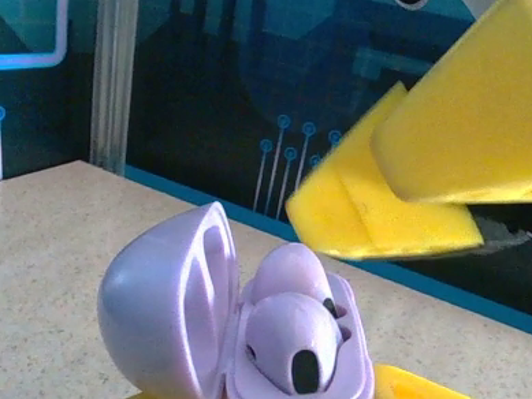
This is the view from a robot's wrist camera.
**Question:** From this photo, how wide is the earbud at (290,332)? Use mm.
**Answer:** 13 mm.

